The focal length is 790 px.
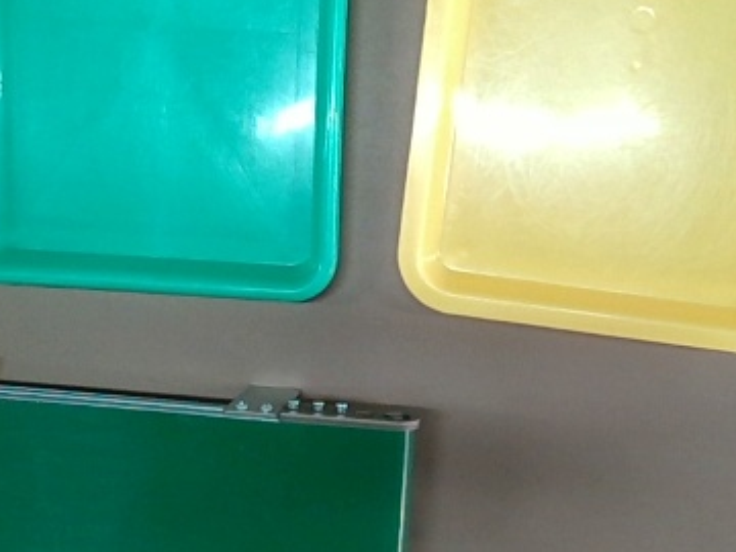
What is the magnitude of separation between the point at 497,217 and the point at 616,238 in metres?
0.078

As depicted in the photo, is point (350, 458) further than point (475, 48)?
No

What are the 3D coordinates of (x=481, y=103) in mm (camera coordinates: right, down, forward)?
(73, -109, 504)

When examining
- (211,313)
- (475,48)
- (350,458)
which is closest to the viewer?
(350,458)

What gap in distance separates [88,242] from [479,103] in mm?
274

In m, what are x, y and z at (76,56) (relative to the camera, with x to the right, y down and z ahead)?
(-0.185, -0.141, 0.541)

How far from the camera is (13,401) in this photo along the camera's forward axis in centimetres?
49.5

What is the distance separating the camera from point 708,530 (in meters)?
0.509

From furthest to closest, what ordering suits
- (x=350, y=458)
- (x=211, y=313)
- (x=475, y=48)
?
(x=211, y=313)
(x=475, y=48)
(x=350, y=458)

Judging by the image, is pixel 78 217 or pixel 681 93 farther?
pixel 78 217

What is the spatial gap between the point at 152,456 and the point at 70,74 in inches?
9.94

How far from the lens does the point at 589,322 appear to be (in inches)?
19.19

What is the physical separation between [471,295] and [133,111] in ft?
0.818

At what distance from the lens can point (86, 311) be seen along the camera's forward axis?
0.557 meters

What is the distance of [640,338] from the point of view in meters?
0.486

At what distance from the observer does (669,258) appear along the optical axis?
49.5 centimetres

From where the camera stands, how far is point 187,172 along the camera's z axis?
537mm

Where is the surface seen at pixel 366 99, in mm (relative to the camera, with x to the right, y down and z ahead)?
(1, -112, 515)

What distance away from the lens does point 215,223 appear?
21.14 inches

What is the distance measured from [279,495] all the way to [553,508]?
186 mm

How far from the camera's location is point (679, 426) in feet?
1.657

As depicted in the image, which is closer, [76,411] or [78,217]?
[76,411]

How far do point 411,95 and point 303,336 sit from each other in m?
0.173
